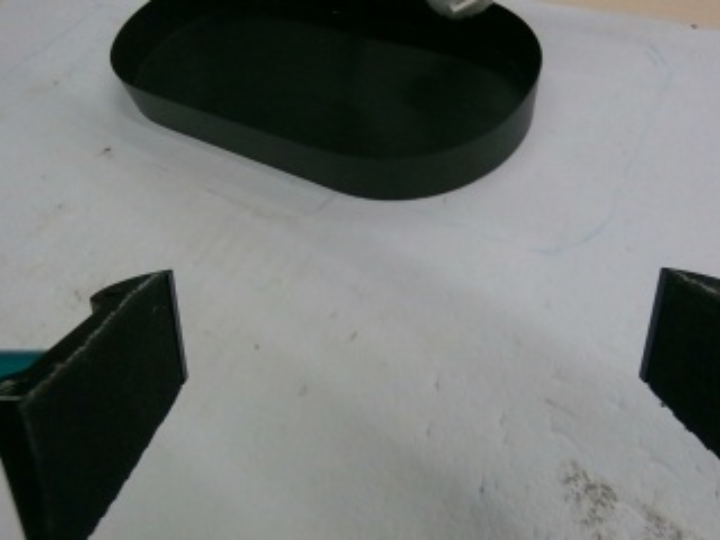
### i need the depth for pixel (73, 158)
around 0.322m

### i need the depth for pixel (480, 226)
around 0.241m

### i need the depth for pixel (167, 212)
around 0.279m

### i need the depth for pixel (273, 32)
around 0.367m

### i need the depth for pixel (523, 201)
around 0.245m

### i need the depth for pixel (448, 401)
around 0.195m

